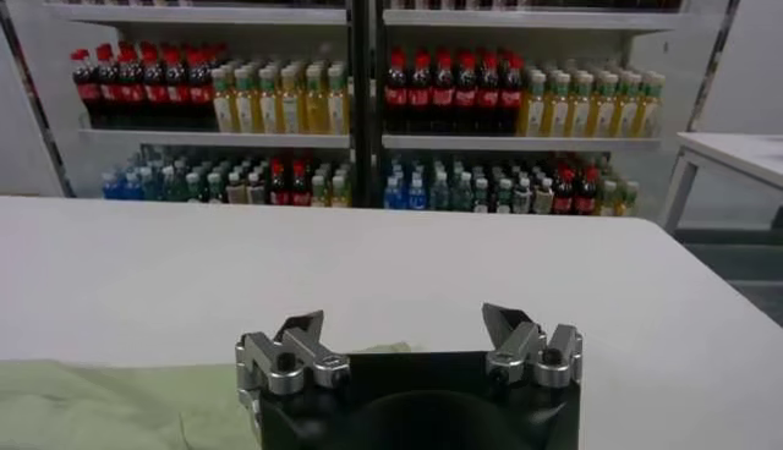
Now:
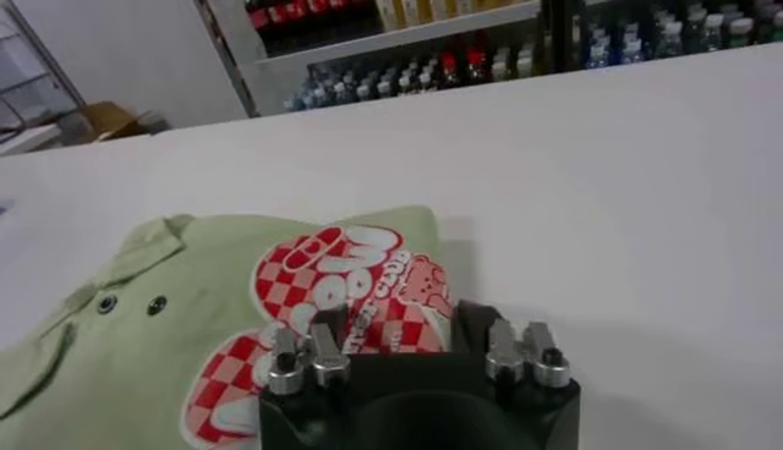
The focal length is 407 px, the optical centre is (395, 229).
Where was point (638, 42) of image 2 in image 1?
[420, 180]
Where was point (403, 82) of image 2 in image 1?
[232, 177]
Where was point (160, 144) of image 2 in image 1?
out of view
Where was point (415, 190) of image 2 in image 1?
[178, 280]
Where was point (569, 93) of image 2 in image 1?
[317, 221]
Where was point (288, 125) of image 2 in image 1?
[85, 210]
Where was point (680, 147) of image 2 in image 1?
[360, 268]
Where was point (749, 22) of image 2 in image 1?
[486, 181]
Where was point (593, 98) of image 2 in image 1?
[329, 227]
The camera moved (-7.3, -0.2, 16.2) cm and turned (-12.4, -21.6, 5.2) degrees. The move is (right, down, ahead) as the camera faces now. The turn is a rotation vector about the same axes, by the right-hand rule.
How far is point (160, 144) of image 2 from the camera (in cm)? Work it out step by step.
Same point in image 1: out of view, so can't triangulate
Estimated depth ~ 59.1 cm
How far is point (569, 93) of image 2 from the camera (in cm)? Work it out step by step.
Same point in image 1: (317, 221)
Lens distortion: small
Corrected for the turn = (317, 221) rotated by (12.4, 21.6, -5.2) degrees = (468, 130)
Parallax in x = 468 - 569 = -101 px
Pixels from centre = 468 - 395 = 73 px
Depth = (focal length * move right - pixels from centre * move ahead) / parallax = (407 * (-7.3) - 73 * 16.2) / (-101) = (-2971.1 - 1182.6) / (-101) = -4153.7 / (-101) = 41.1 cm
